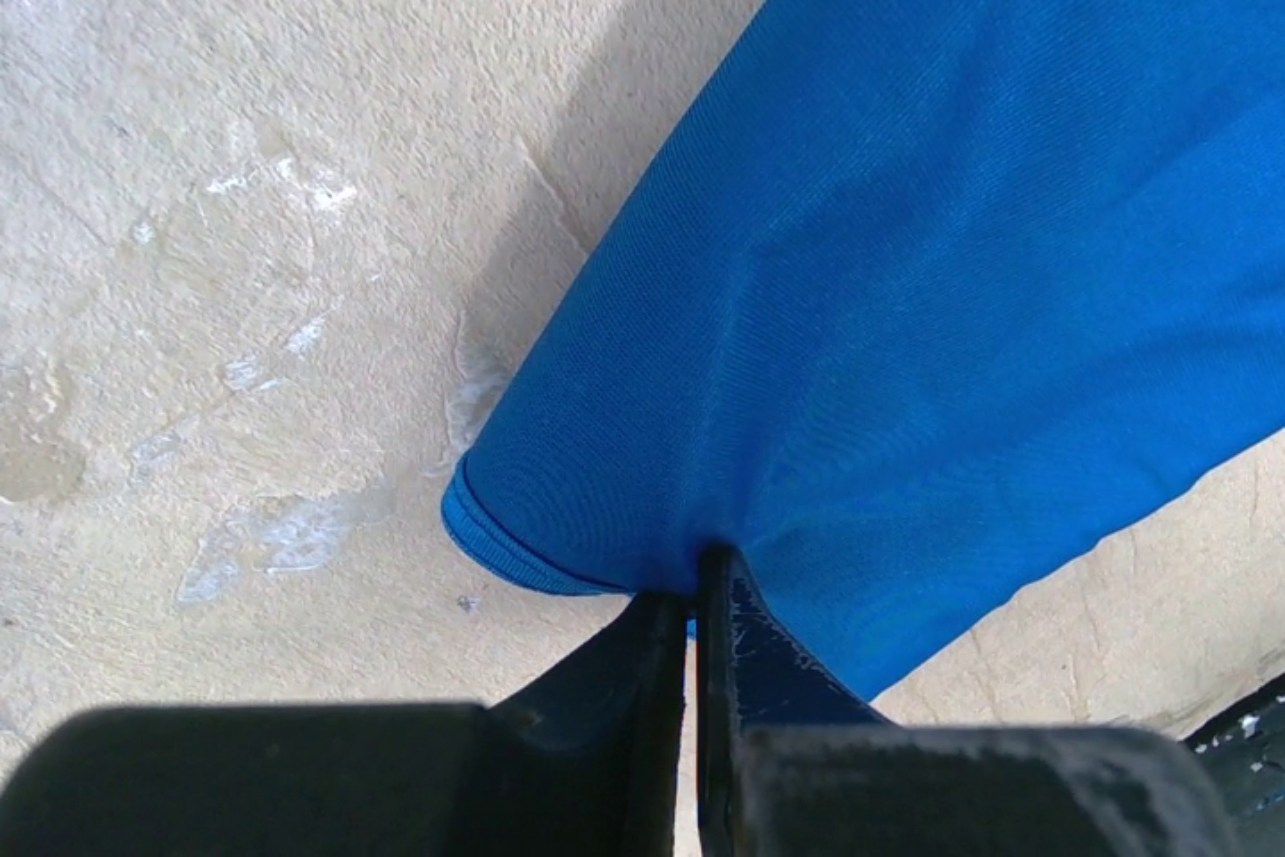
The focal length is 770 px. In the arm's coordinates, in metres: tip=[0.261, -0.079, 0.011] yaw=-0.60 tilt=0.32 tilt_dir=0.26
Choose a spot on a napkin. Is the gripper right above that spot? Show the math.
Napkin: at (978, 304)
Going straight down, the gripper lands at: (703, 552)
Gap right in the picture ≈ 0.037 m
Gap up in the picture ≈ 0.058 m
Picture right, in the arm's axes = (cos(yaw), sin(yaw)) = (cos(-0.60), sin(-0.60)) = (0.825, -0.565)
Picture up, in the arm's axes = (-sin(yaw), cos(yaw)) = (0.565, 0.825)
Move = gap right · picture right + gap up · picture up = 0.037 · (0.825, -0.565) + 0.058 · (0.565, 0.825) = (0.063, 0.027) m
Target = tip + move = (0.261, -0.079) + (0.063, 0.027) = (0.324, -0.052) m
Length of the move = √(0.063² + 0.027²) = 0.069 m
Lined up (within 0.02 m)? 0.069 ≥ 0.02, so no
